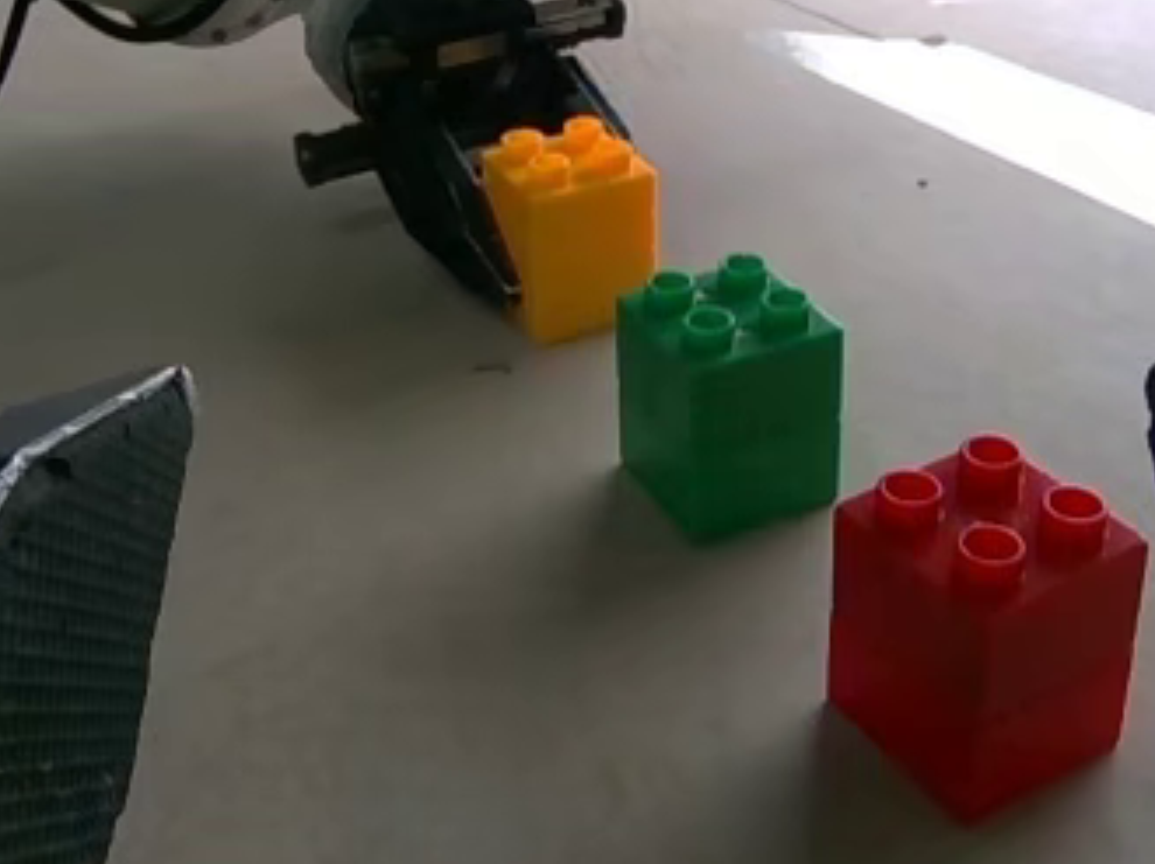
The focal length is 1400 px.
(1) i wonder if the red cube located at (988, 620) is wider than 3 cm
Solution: yes
